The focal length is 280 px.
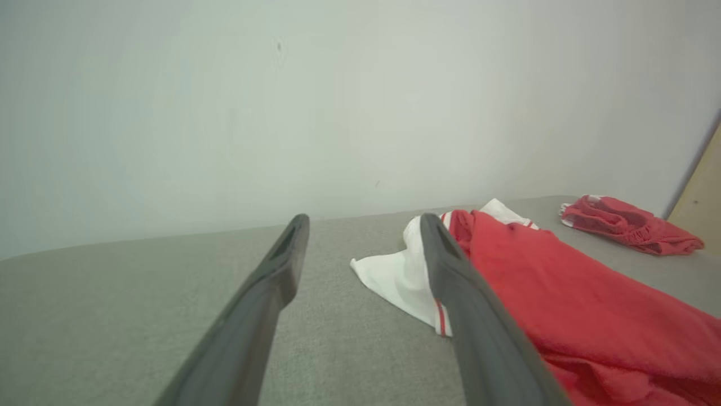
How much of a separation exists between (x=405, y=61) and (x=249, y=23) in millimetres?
271

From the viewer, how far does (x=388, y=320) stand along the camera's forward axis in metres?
0.245

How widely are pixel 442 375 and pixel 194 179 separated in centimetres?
48.5

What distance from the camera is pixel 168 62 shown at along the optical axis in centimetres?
39.9

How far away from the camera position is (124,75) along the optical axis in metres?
0.388

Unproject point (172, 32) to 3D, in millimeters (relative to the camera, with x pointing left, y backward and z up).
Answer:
(278, -386, 266)

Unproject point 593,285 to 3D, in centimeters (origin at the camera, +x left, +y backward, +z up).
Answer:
(-19.5, -22.2, -6.0)

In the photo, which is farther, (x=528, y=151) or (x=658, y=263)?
(x=528, y=151)

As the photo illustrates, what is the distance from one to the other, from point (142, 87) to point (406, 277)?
47.4 centimetres

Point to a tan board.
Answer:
(701, 197)

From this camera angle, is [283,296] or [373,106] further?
[373,106]

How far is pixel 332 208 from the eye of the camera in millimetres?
583

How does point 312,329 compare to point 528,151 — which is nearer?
point 312,329

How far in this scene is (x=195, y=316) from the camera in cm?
23.8

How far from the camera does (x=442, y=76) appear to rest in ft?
1.755

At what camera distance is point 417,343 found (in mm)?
226

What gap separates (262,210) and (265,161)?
0.324 ft

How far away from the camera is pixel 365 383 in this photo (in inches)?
7.70

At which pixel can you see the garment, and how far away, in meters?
(563,292), 0.215 meters
